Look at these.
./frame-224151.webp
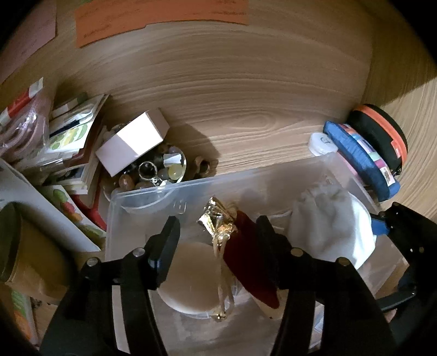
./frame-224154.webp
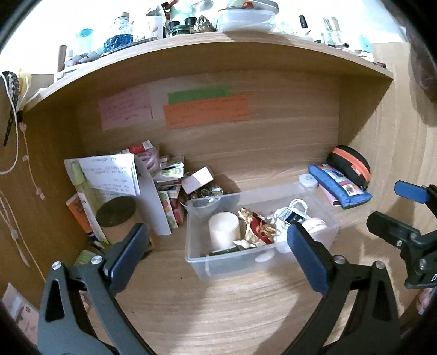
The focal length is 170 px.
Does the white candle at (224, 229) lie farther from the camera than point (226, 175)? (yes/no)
No
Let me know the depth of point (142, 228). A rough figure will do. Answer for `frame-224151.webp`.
18 cm
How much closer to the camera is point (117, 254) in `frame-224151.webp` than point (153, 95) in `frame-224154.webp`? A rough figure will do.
24 cm
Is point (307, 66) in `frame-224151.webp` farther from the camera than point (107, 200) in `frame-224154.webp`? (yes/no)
No
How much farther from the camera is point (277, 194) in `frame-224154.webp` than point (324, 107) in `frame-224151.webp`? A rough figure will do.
11 cm
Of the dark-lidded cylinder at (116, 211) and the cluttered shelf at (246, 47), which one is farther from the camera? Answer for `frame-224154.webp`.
The dark-lidded cylinder
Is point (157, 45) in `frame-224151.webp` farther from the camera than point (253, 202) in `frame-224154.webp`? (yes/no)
No
